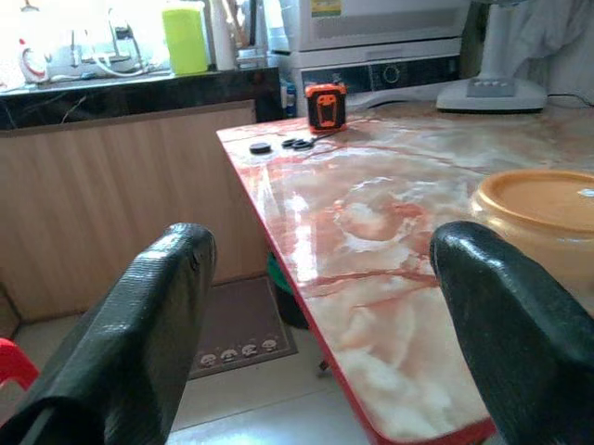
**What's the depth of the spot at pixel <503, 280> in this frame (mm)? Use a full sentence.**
From the lens, the spot at pixel <503, 280> is about 72mm away.

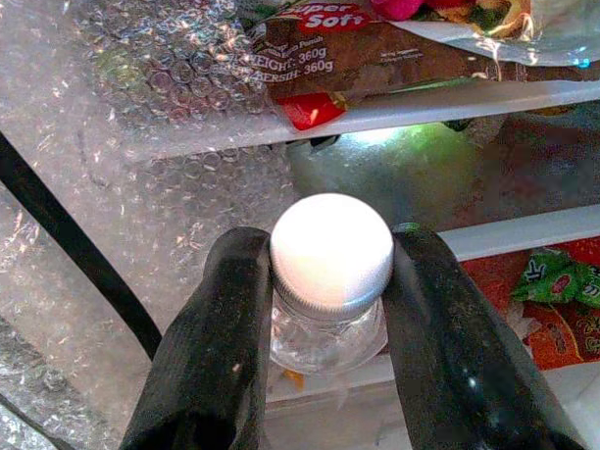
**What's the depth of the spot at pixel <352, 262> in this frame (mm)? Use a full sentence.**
From the lens, the spot at pixel <352, 262> is about 86mm away.

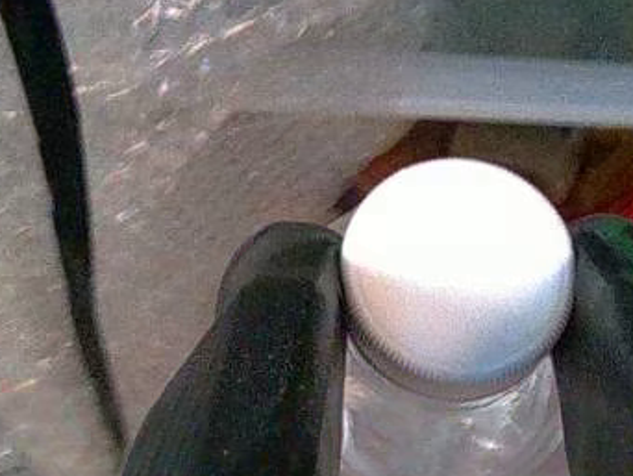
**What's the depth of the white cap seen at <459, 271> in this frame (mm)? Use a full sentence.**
From the lens, the white cap seen at <459, 271> is about 86mm away.

